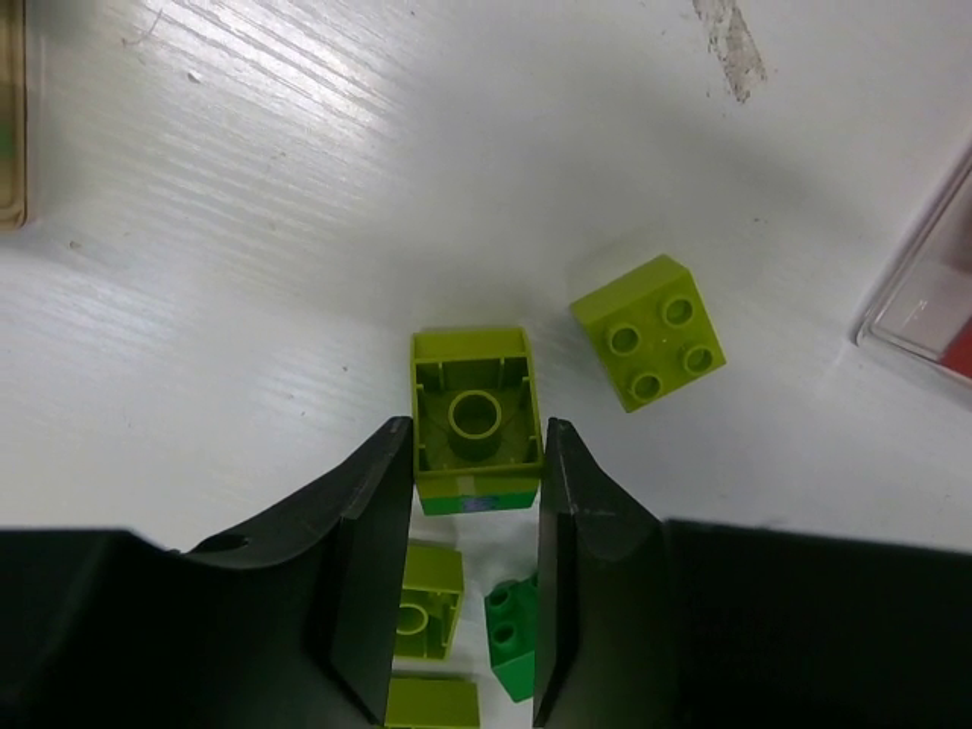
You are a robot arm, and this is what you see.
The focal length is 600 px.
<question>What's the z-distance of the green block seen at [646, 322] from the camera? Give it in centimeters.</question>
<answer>16 cm</answer>
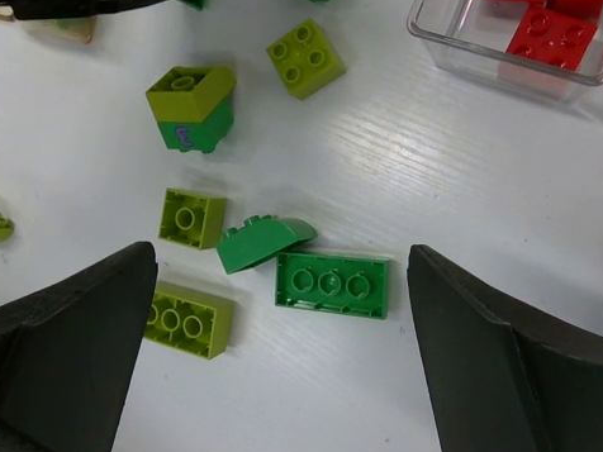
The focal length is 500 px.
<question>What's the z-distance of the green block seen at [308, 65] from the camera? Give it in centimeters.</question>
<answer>27 cm</answer>
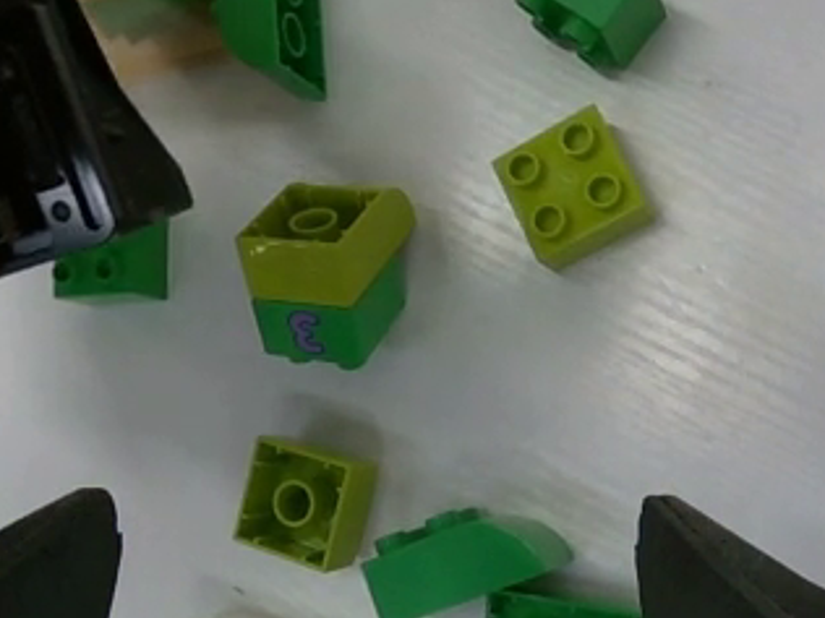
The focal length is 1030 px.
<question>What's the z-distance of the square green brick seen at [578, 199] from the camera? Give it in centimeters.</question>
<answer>27 cm</answer>
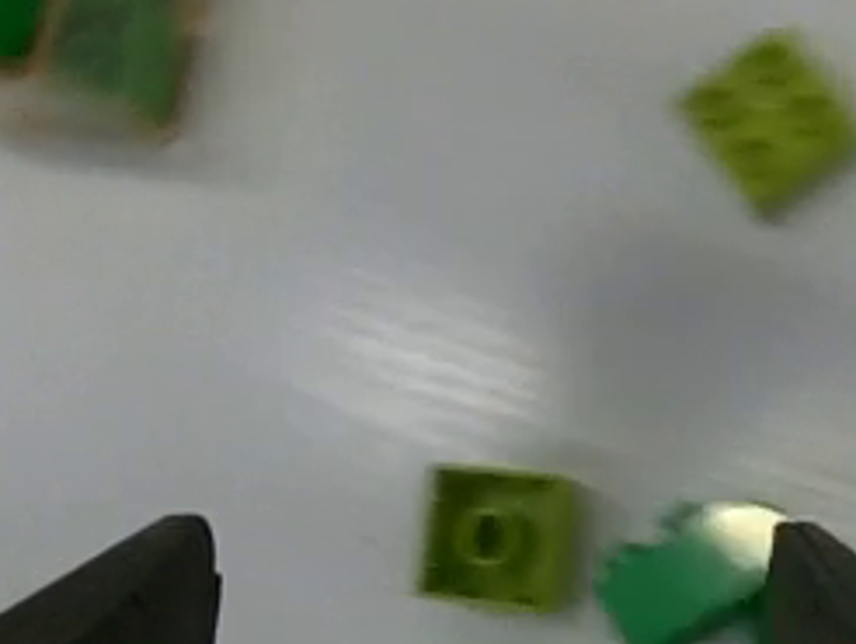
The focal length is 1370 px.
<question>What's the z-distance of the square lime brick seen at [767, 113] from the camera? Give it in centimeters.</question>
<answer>31 cm</answer>
